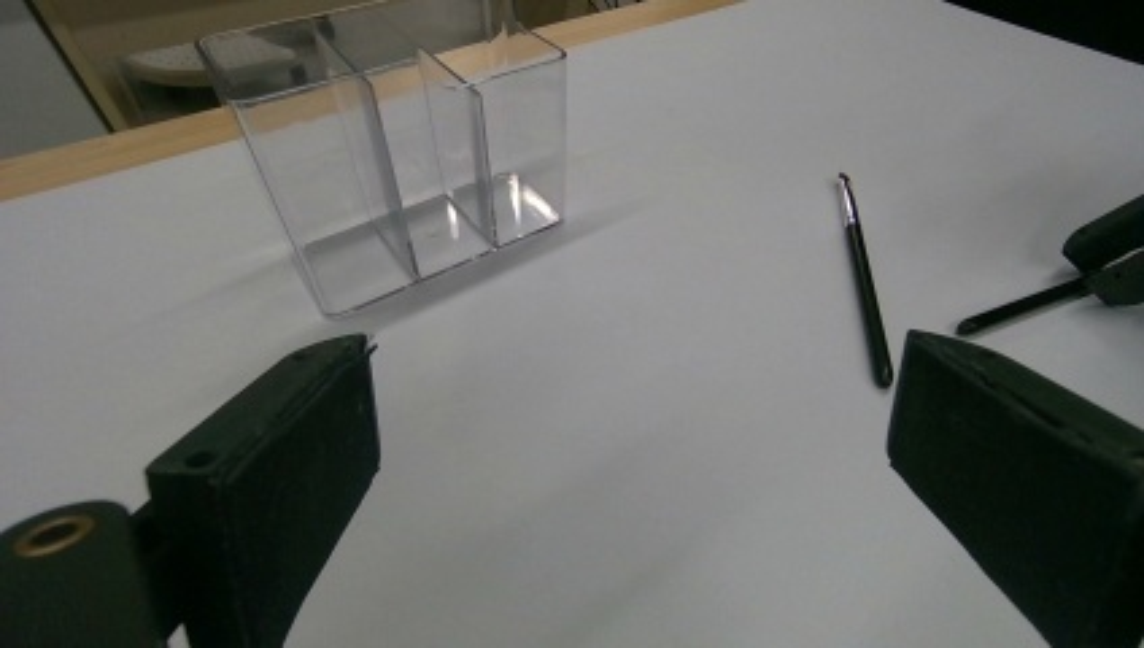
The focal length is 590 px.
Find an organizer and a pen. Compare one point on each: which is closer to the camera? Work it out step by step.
Organizer: pixel (403, 128), depth ≈ 21.8 cm
Pen: pixel (864, 279), depth ≈ 27.0 cm
Comparison: 21.8 < 27.0
Closer: organizer
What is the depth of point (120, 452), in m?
0.210
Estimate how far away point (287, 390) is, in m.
0.074
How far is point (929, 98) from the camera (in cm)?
40.4
